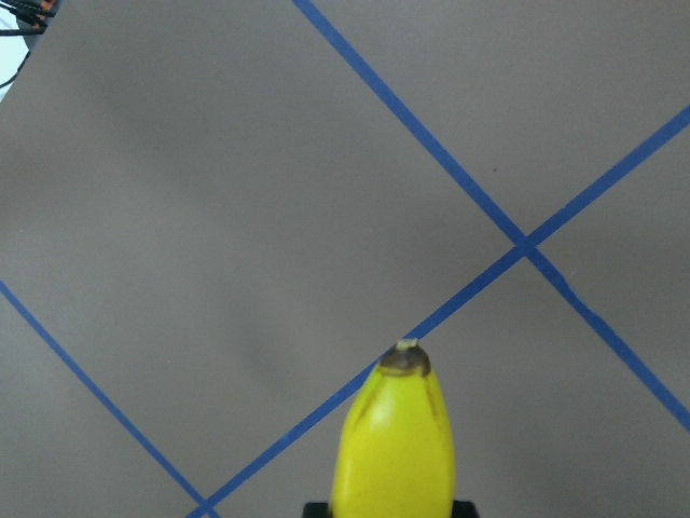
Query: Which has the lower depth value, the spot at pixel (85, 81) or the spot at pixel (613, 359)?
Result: the spot at pixel (613, 359)
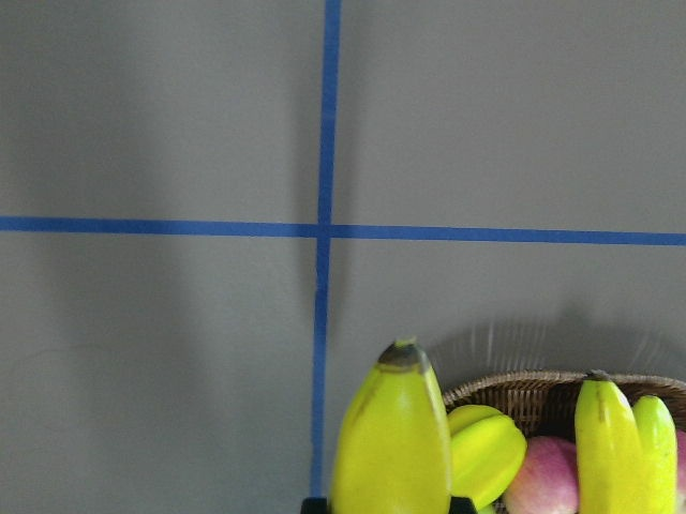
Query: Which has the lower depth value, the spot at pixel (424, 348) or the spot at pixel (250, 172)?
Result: the spot at pixel (250, 172)
